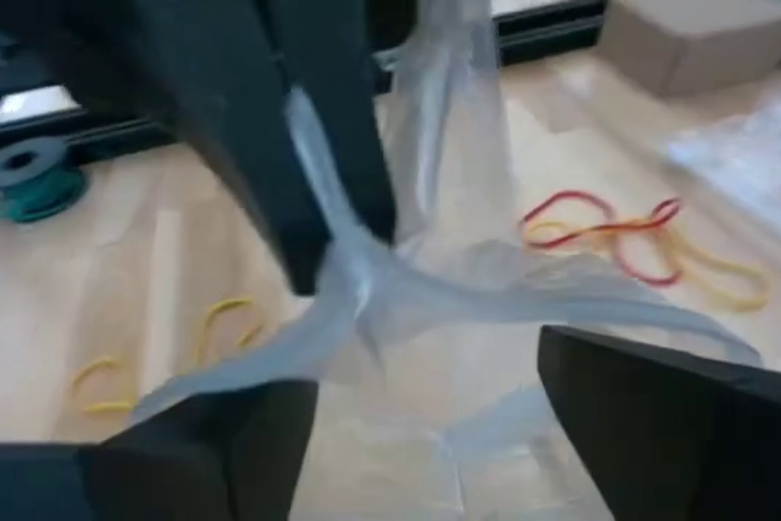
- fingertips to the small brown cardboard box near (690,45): Right: 0.22 m; up: 0.09 m; forward: 0.30 m.
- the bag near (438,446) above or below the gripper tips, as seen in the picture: Below.
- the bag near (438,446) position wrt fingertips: Right: 0.01 m; down: 0.10 m; forward: 0.07 m.
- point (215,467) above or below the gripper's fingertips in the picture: Below.
